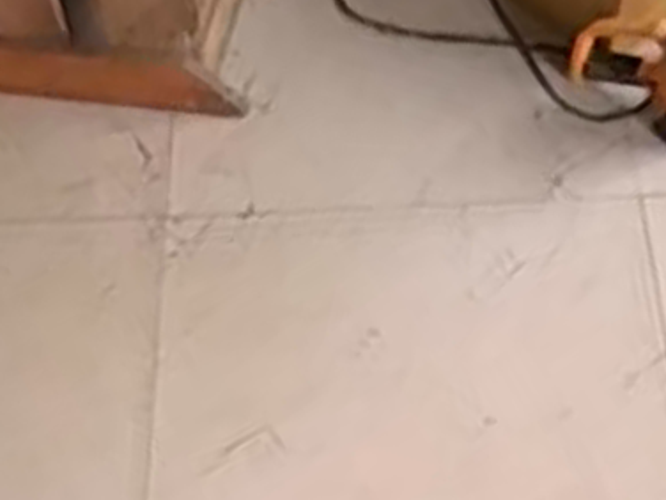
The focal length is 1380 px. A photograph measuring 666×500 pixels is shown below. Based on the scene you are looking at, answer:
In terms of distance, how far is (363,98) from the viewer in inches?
72.21

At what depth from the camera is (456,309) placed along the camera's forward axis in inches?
64.36

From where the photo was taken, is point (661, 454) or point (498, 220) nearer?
point (661, 454)

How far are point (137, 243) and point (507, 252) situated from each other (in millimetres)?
456

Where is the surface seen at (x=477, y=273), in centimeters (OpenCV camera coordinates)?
(17.4, 2.8, 165.8)

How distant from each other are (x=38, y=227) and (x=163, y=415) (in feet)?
0.97

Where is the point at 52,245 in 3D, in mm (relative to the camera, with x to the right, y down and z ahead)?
(-343, -7, 1713)

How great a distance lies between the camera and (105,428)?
1609 millimetres

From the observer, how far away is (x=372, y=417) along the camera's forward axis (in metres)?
1.58

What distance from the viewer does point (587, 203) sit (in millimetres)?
1713

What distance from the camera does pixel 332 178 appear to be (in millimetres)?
1755

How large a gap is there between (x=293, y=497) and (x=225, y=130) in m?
0.50

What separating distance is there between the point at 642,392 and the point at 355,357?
1.090ft

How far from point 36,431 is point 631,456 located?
0.67 m

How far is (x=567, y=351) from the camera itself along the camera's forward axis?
1602mm

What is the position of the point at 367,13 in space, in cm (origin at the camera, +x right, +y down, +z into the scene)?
(4.8, -33.0, 190.4)

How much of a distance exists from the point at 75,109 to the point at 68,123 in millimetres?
23

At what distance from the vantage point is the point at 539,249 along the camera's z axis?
1680 mm

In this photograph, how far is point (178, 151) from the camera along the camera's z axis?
1774mm
